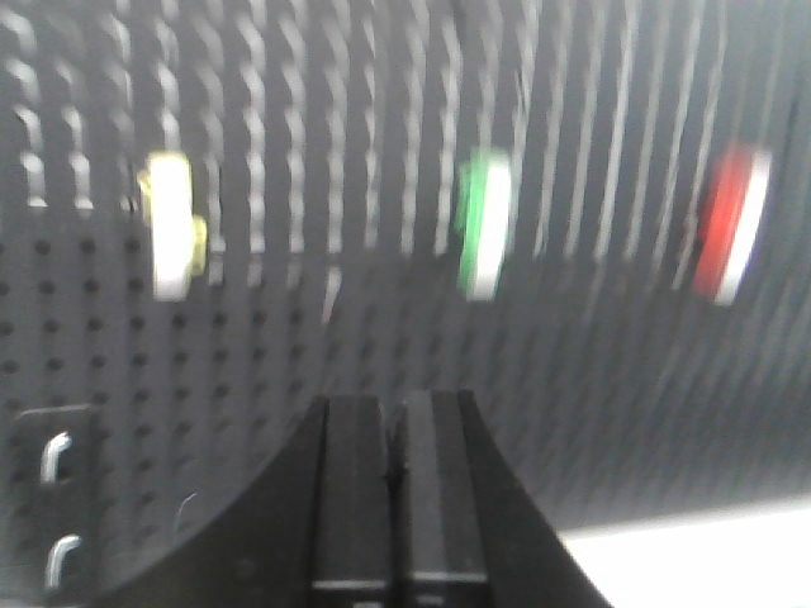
In terms of distance to the camera, between the red switch seen at 731,227 and the yellow switch seen at 171,224 the larger belongs to the red switch.
Lengthwise, the green switch seen at 484,224 comes in at around 3.0 inches.
The longest visible dimension of the yellow switch seen at 171,224 is 2.4 inches.
